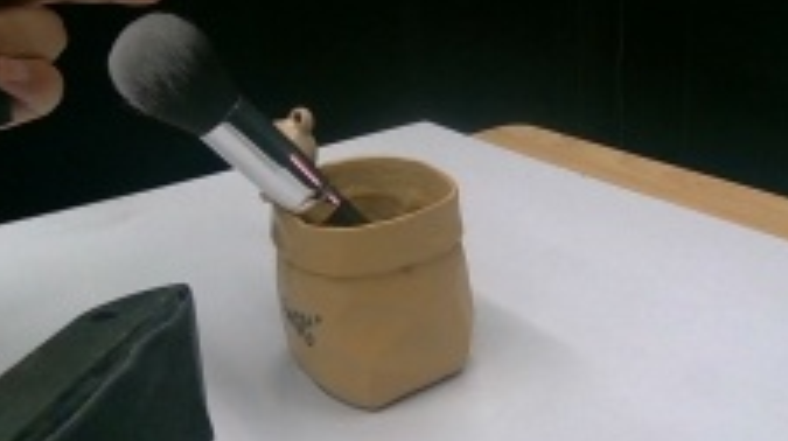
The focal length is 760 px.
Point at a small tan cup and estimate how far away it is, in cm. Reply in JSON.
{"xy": [369, 281], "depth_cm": 27.0}
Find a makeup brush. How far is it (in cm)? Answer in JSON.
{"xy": [169, 75], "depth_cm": 23.5}
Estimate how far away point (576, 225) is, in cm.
44.4
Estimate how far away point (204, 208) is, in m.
0.502
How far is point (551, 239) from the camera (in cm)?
42.9
